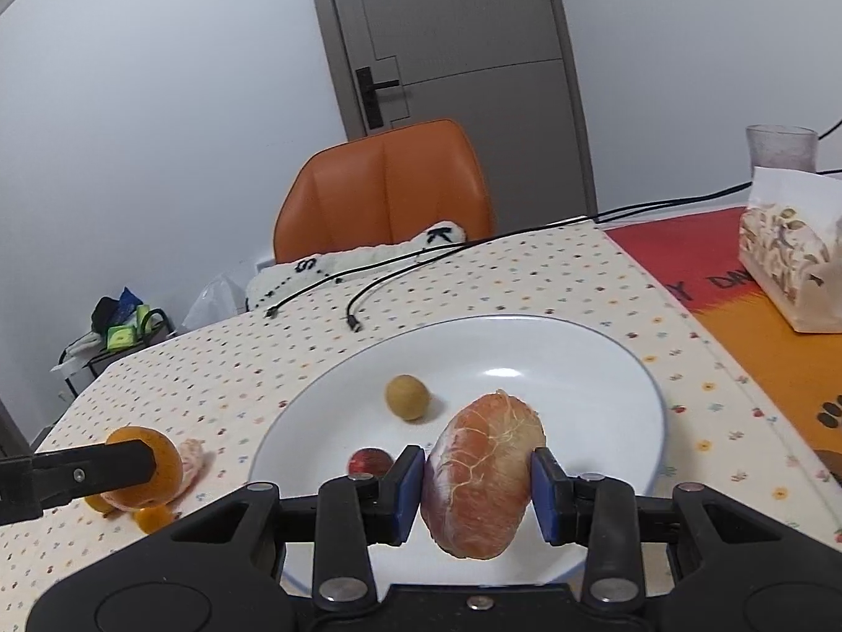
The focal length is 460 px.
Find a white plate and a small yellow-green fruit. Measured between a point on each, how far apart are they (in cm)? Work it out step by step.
White plate: pixel (595, 399), depth ≈ 23.6 cm
Small yellow-green fruit: pixel (406, 396), depth ≈ 26.3 cm
Offset in the image plane ≈ 10.3 cm
Depth offset = 26.3 − 23.6 = 2.7 cm
Total distance = √(offset in the image plane² + depth offset²) = √(10.3² + 2.7²) = 10.6 cm
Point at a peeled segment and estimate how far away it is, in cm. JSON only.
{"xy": [475, 486], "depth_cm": 11.8}
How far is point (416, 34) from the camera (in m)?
1.366
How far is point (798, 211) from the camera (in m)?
0.284
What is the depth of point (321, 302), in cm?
51.0
